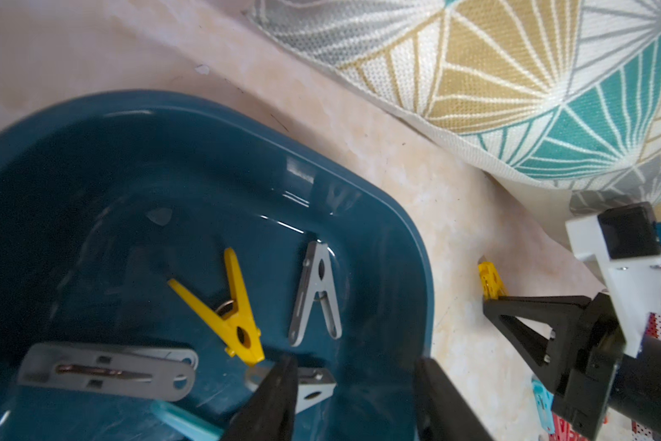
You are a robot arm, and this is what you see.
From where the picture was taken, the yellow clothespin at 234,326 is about 14 cm away.
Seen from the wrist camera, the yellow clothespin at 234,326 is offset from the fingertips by 6 cm to the left.
